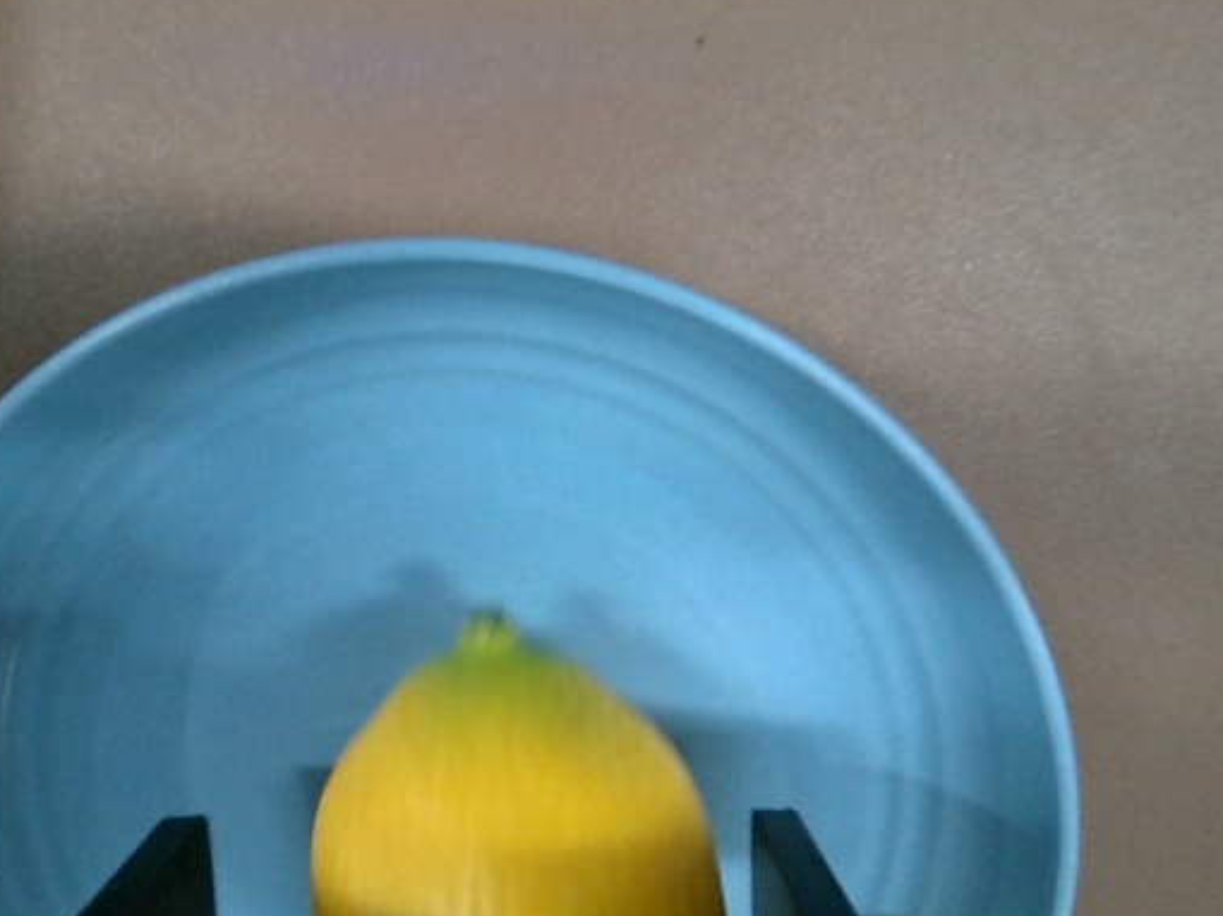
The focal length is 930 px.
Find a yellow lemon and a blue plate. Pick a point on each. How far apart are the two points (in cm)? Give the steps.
Yellow lemon: pixel (511, 845), depth ≈ 11.6 cm
Blue plate: pixel (492, 437), depth ≈ 14.4 cm
Difference in the image plane ≈ 5.3 cm
Depth difference = 14.4 - 11.6 = 2.8 cm
Total distance = sqrt(difference in the image plane^2 + depth difference^2) = sqrt(5.3^2 + 2.8^2) = 6.0 cm
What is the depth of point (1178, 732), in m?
0.165
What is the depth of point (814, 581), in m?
0.146
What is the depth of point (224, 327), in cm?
13.4
